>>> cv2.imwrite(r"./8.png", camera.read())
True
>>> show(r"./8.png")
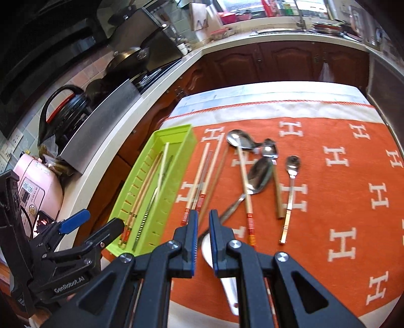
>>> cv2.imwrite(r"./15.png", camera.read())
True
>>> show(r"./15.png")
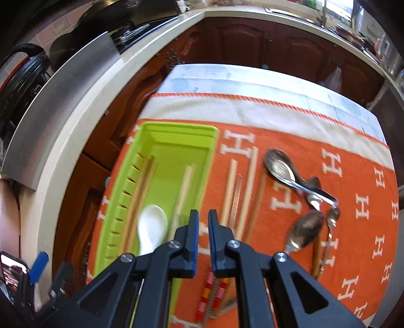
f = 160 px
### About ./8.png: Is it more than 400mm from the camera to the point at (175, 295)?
nope

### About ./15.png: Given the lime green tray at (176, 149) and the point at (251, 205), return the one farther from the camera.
Of the lime green tray at (176, 149) and the point at (251, 205), the one with the larger depth is the lime green tray at (176, 149).

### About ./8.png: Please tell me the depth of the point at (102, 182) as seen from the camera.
In camera coordinates, the point at (102, 182) has a depth of 360mm.

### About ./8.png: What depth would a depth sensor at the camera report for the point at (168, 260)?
In camera coordinates, the point at (168, 260) has a depth of 70mm.

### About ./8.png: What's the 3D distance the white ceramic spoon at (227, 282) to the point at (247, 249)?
Measured in 3D, the distance from the white ceramic spoon at (227, 282) to the point at (247, 249) is 123mm.

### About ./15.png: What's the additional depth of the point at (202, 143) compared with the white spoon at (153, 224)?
The depth offset of the point at (202, 143) relative to the white spoon at (153, 224) is 33mm.

